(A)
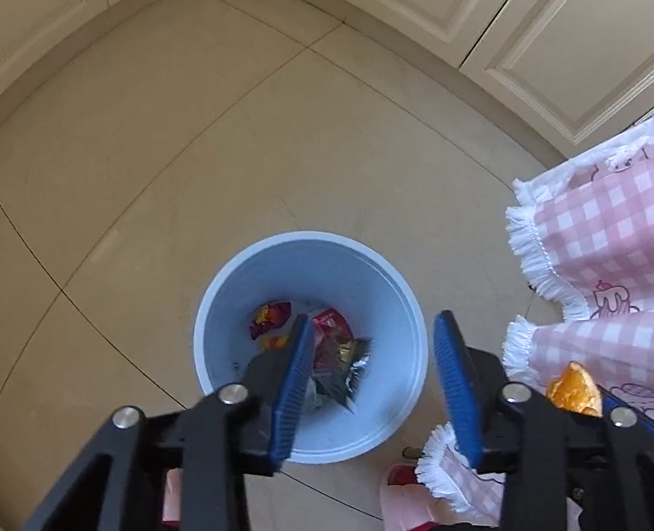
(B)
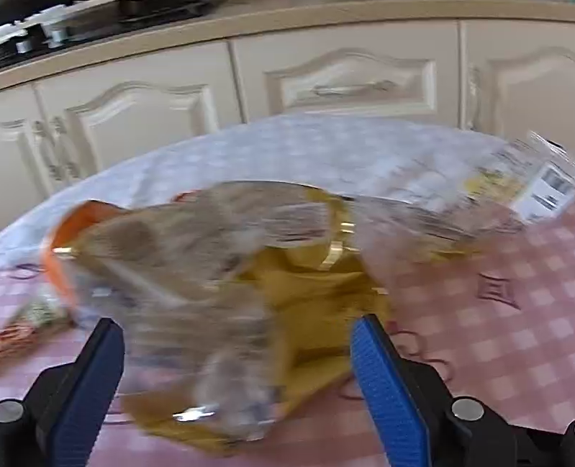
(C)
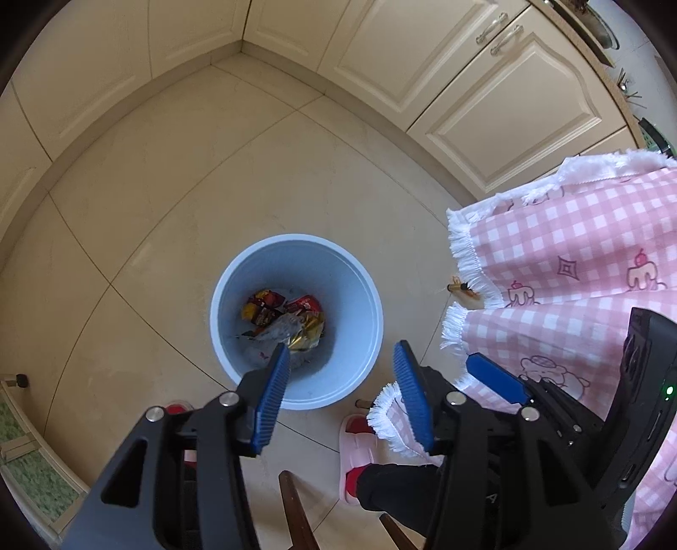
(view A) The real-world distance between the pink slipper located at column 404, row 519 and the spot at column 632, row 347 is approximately 0.494 metres.
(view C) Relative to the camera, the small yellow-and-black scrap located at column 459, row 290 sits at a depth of 0.764 metres.
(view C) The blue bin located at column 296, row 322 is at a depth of 0.527 metres.
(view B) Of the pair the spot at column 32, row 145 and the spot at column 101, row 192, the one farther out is the spot at column 32, row 145.
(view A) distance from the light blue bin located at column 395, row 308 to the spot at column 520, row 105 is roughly 0.665 metres
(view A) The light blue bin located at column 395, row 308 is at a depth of 0.416 metres.
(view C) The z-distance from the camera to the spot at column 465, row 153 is 0.716 metres.
